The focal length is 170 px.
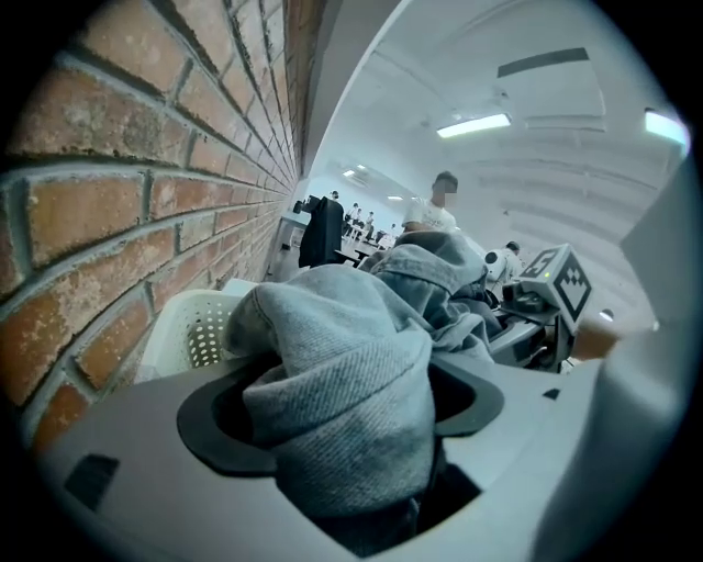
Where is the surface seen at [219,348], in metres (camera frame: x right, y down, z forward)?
(-0.152, 0.083, 0.154)

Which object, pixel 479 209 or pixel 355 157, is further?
pixel 479 209

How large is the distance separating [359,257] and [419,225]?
0.794 meters

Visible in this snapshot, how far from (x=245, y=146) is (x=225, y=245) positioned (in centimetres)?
23.6

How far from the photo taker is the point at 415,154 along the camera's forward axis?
104.17 inches

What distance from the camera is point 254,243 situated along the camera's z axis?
704 millimetres

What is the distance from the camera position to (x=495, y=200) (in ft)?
9.755

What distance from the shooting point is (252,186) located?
1.321ft

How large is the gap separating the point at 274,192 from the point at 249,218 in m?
0.392

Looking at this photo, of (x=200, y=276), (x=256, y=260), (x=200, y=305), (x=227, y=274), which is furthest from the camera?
(x=256, y=260)

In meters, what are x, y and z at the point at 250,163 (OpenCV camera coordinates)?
(-0.244, -0.283, 0.323)

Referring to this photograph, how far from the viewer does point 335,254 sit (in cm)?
143.3

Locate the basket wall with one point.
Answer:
(198, 329)

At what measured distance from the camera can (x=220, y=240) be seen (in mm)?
312

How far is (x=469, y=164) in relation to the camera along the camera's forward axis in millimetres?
2572

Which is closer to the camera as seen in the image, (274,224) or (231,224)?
(231,224)

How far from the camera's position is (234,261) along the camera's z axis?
463 millimetres

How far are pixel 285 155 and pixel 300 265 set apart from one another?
94.7cm
